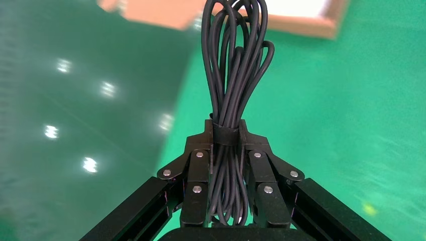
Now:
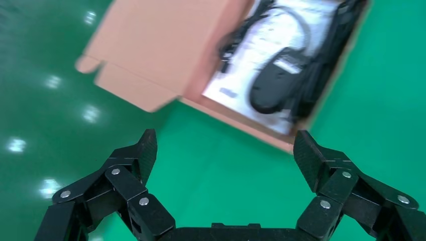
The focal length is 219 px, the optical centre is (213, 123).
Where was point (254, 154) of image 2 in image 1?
[291, 46]
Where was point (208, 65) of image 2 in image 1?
out of view
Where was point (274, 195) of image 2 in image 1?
[316, 79]
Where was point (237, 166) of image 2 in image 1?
[275, 63]
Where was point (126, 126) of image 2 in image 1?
[158, 57]
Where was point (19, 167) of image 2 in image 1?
[73, 122]
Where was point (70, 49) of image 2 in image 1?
out of view
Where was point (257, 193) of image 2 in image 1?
[299, 81]
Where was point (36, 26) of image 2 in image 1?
out of view
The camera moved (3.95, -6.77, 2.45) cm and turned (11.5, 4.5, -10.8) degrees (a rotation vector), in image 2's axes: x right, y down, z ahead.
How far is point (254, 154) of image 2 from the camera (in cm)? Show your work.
In image 1: (291, 46)
Lens distortion: small
With the camera's turn undone = (291, 46) rotated by (-11.5, -4.5, 10.8) degrees = (278, 107)
Disparity in y = 107 - 154 = -47 px
Pixels from centre = 107 - 123 = -16 px
Depth = (focal length · move down - pixels from centre · move ahead) / disparity = (219 · (-6.77) - (-16) · 2.45) / (-47) = (-1482.63 - (-39.2)) / (-47) = -1443.43 / (-47) = 30.7 cm
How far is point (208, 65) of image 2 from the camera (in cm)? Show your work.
In image 1: out of view, so can't triangulate
Estimated depth ≈ 34.1 cm
